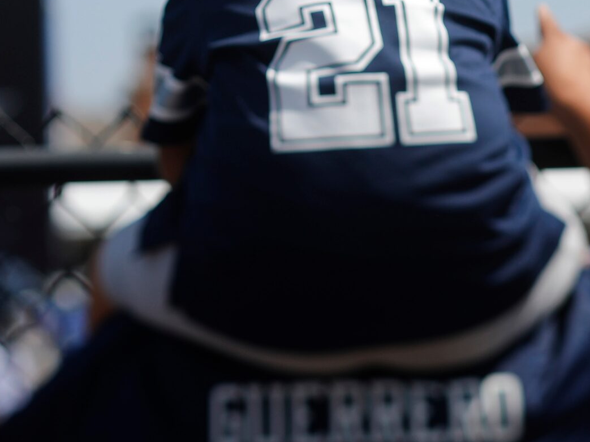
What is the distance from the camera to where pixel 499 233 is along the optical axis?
1177 millimetres

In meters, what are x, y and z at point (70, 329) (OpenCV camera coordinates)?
(-0.77, 0.37, 4.11)

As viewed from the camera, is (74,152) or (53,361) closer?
(74,152)

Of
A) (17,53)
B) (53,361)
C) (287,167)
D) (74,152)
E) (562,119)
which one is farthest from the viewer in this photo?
(17,53)

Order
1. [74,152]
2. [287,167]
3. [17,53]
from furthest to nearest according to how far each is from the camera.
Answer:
[17,53], [74,152], [287,167]

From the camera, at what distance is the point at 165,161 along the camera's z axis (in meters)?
1.42

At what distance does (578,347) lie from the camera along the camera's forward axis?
129 centimetres

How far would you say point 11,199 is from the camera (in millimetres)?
5052

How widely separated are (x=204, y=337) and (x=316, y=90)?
0.27 meters

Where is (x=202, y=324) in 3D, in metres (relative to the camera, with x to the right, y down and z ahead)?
(-0.09, 0.10, 1.20)

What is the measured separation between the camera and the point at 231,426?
1234 mm

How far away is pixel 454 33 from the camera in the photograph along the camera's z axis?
1.24 m

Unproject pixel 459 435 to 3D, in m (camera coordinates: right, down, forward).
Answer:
(0.17, 0.22, 1.26)

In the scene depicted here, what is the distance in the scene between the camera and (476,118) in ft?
3.94

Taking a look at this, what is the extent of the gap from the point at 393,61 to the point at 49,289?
113cm

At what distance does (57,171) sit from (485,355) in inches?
36.2

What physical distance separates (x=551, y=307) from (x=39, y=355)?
6.79 m

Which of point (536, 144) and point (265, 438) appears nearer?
point (265, 438)

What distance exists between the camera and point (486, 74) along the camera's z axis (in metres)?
1.26

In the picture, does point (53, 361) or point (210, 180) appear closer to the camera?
point (210, 180)

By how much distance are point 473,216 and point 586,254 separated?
31cm

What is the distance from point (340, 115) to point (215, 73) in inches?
5.8

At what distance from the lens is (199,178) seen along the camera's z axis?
47.1 inches
